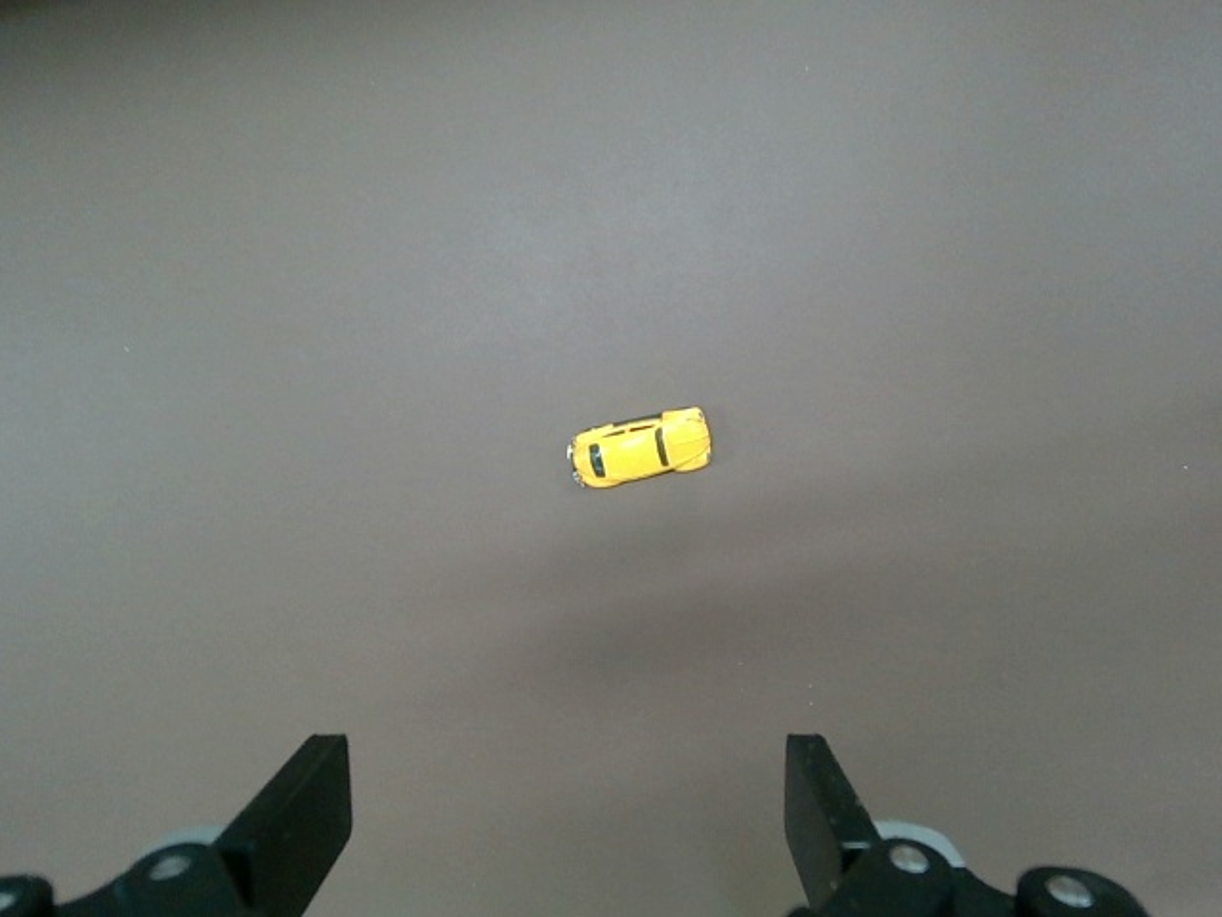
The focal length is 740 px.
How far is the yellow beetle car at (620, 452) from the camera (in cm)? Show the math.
Physical span ≈ 10.8 cm
Edge pixels: (569, 462), (709, 435)
Span in the image = √((709 − 569)² + (462 − 435)²) = 143 px
Distance from the camera = focal length × physical span / span in the image = 740 × 10.8 / 143 = 55.9 cm
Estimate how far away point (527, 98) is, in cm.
54.6
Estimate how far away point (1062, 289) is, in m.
0.55
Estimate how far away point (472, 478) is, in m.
0.59
